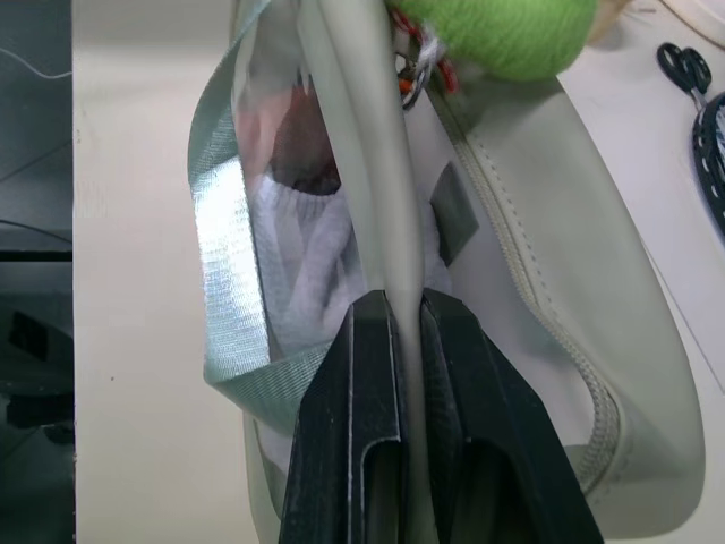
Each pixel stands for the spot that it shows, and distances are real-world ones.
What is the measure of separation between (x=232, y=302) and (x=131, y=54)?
0.708 ft

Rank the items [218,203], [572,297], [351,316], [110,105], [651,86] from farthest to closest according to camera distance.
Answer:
[651,86] > [110,105] > [218,203] > [572,297] > [351,316]

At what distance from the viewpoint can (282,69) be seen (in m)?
0.167

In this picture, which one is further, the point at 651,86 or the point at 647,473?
the point at 651,86

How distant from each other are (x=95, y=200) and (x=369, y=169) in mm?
201

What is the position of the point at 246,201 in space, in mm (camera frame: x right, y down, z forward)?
(-42, -26, 173)

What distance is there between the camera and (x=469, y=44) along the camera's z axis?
108 millimetres

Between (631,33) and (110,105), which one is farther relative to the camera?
(631,33)

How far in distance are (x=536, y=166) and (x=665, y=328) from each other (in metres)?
0.050

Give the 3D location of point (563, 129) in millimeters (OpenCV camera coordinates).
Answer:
(56, -38, 121)

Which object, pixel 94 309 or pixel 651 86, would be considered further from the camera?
pixel 651 86

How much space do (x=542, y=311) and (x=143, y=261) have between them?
0.647 feet

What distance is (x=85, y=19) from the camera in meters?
0.286

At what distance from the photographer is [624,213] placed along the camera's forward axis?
117mm

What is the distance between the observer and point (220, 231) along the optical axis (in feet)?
0.570

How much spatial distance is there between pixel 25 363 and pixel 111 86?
12.98 inches

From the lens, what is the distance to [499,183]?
4.73 inches

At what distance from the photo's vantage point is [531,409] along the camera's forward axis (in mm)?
64

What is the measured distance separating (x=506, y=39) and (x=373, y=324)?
7.8 centimetres

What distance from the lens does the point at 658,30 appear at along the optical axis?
50.6cm

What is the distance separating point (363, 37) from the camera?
0.315 ft

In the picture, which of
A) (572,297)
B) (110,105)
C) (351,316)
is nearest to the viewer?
(351,316)

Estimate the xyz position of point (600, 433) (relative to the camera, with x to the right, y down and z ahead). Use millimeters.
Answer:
(49, 33, 90)
